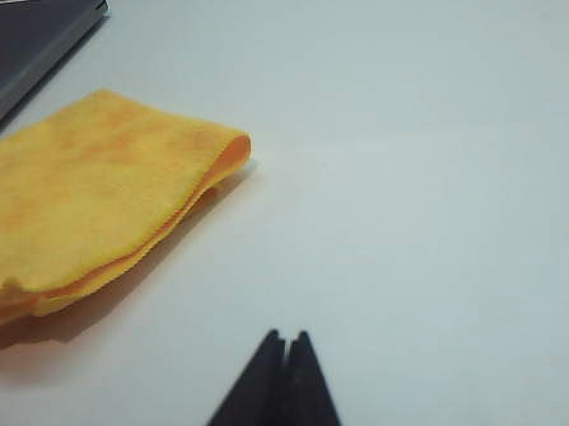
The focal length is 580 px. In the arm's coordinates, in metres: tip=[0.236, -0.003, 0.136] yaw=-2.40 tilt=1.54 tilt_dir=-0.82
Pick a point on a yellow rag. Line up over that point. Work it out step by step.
Yellow rag: at (69, 196)
Where the gripper would land: below the picture
Error right in the picture ≈ -0.157 m
Error up in the picture ≈ 0.179 m
Picture right, in the arm's axes = (cos(yaw), sin(yaw)) = (cos(-2.40), sin(-2.40)) = (-0.737, -0.675)
Picture up, in the arm's axes = (-sin(yaw), cos(yaw)) = (0.675, -0.737)
Move = error right × picture right + error up × picture up = -0.157 × (-0.737, -0.675) + 0.179 × (0.675, -0.737) = (0.237, -0.026) m
Target = tip + move = (0.236, -0.003) + (0.237, -0.026) = (0.473, -0.029) m
Distance to move = √(0.237² + (-0.026)²) = 0.238 m
Lined up to begin with (within 0.02 m)? 0.238 ≥ 0.02, so no
